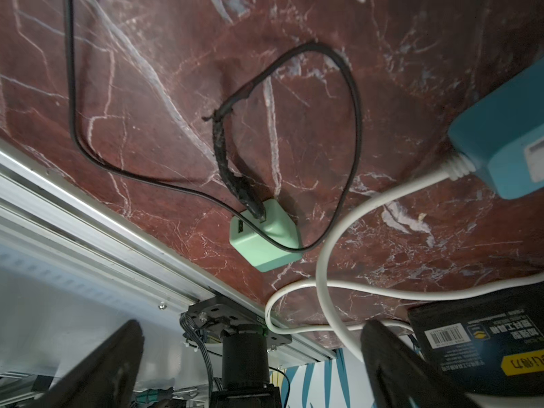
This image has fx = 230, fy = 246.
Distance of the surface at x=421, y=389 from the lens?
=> roughly 69 millimeters
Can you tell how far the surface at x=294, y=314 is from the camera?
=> roughly 335 millimeters
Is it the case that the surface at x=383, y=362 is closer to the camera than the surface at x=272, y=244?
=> yes
